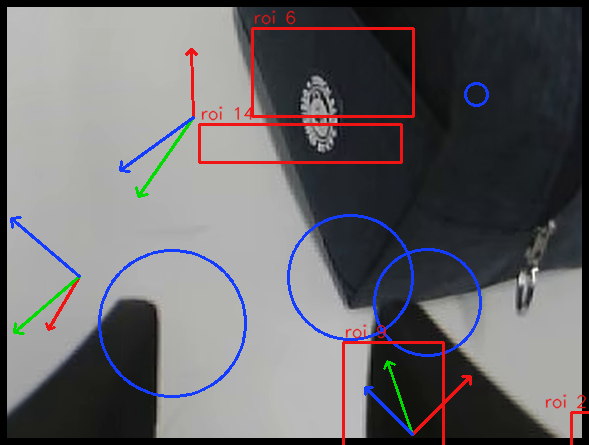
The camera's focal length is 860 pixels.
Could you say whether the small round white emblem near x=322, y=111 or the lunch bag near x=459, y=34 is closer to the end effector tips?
The lunch bag
